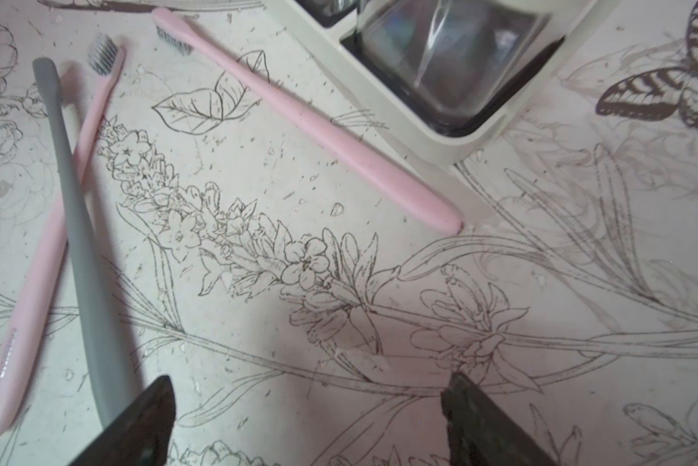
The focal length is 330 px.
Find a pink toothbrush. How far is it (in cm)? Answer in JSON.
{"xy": [386, 176], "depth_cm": 14.9}
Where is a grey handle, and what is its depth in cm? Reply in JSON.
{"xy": [113, 379], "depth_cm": 13.6}
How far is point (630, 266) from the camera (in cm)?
13.1
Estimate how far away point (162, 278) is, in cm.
15.0
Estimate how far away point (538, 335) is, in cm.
12.8
